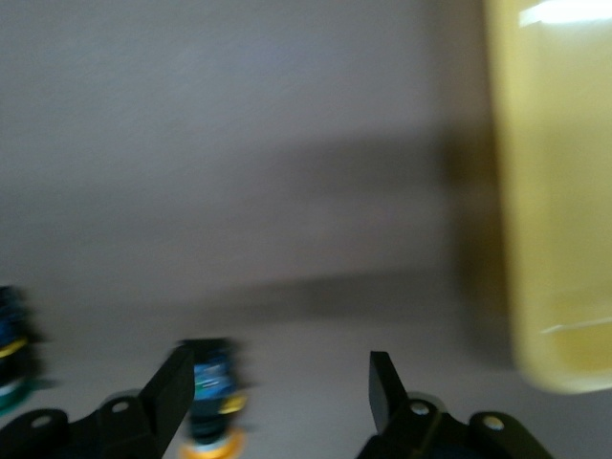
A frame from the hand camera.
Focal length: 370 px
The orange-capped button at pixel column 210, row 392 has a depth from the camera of 22.0 cm.
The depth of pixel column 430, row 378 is 24.6 cm.
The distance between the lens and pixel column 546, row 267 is 21.8 cm.
